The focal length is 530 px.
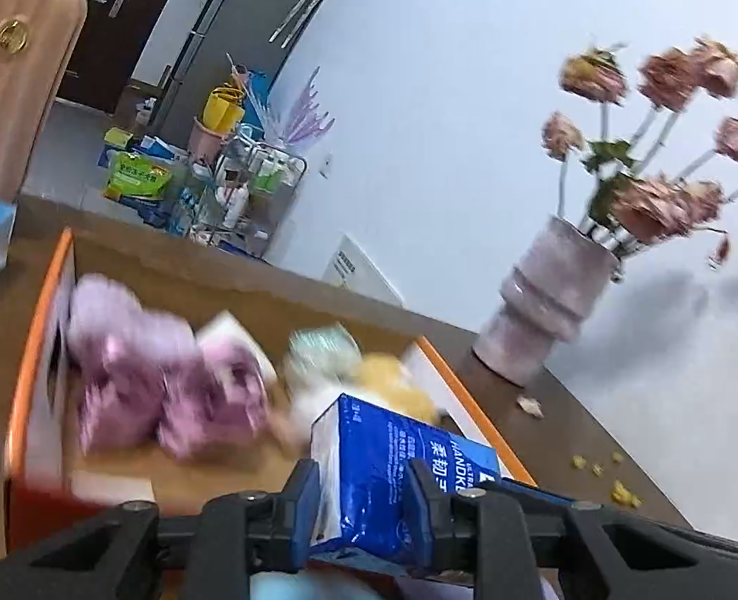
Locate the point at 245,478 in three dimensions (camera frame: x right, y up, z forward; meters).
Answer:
(-0.078, -0.112, 0.312)

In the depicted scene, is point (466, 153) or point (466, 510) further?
point (466, 153)

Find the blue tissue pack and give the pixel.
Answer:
[395, 476]

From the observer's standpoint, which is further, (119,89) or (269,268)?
(119,89)

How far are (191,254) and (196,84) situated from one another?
8.250 ft

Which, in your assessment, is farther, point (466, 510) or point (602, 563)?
point (466, 510)

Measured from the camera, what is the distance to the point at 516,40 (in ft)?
4.17

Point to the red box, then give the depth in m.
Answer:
(35, 408), 0.196 m

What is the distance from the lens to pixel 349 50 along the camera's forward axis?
212.7 centimetres

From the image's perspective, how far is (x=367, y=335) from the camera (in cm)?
46.1

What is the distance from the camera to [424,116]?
5.031 ft

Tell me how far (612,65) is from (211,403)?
1.546 feet

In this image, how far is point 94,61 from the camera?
3701 millimetres

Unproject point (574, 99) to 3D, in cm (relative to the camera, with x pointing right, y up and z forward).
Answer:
(46.1, 45.8, 106.9)

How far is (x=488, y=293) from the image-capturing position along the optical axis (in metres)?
1.15

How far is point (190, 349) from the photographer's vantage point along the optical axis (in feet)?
1.15

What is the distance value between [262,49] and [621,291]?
99.87 inches

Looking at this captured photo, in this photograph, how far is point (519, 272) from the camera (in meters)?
0.74

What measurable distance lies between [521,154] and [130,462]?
1114mm
